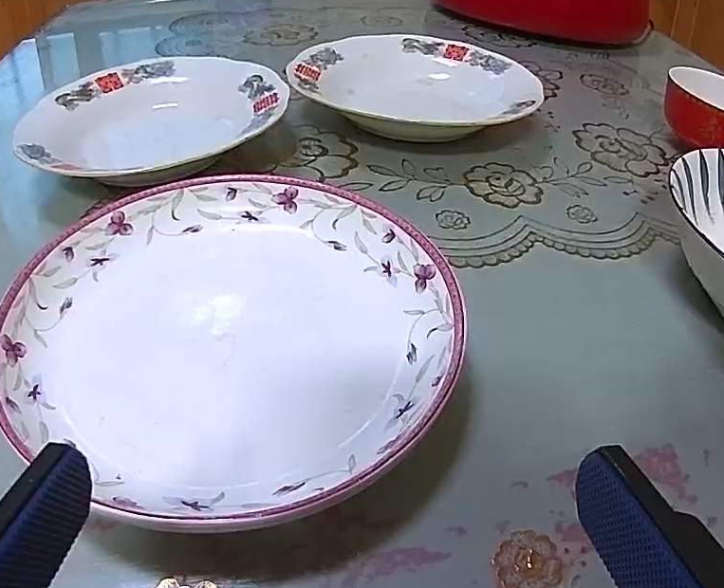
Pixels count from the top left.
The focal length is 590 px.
**How much more distant from the viewpoint is the surface at [24, 65] than the surface at [212, 245]?**
27.0 centimetres

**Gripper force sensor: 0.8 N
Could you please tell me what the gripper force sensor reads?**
It reads 0.8 N.

**Would the surface at [521, 17] be farther from the viewpoint than the surface at [148, 347]? True or false?**
true

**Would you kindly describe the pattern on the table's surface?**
It has outlined flowers and leaves with a scalloped, lace-like border.

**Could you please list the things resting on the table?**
There are three white plates with decorated rims, a red bowl, a white bowl with dark stripes, and part of a red object at the back.

**Estimate the distance from the camera to the pink-rimmed plate at pixel [229, 345].**
25.7 centimetres

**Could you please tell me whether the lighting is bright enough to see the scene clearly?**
Yes, it's well lit, with some glare.

**Distance between the pink-rimmed plate at pixel [229, 345] and the surface at [24, 65] please**
55.6 centimetres

